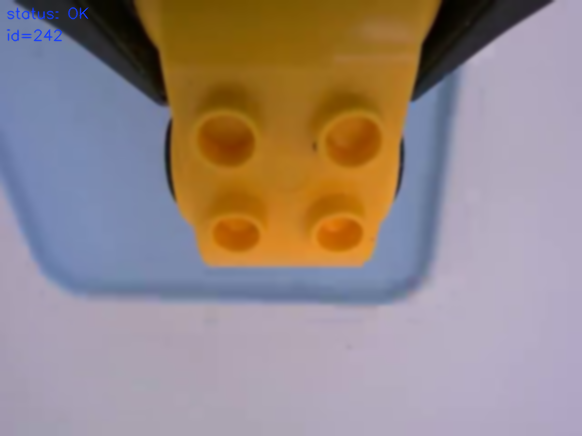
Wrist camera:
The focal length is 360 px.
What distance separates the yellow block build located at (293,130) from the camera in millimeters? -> 70 millimeters
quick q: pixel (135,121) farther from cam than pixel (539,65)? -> yep
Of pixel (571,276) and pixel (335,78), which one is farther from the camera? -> pixel (571,276)
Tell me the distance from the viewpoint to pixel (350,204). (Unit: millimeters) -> 76 millimeters
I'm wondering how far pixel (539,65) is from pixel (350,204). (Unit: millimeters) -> 182 millimeters
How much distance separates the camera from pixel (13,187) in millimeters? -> 254 millimeters
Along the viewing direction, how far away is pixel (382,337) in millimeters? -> 280 millimeters
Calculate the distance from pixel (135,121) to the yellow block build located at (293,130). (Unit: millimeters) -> 184 millimeters
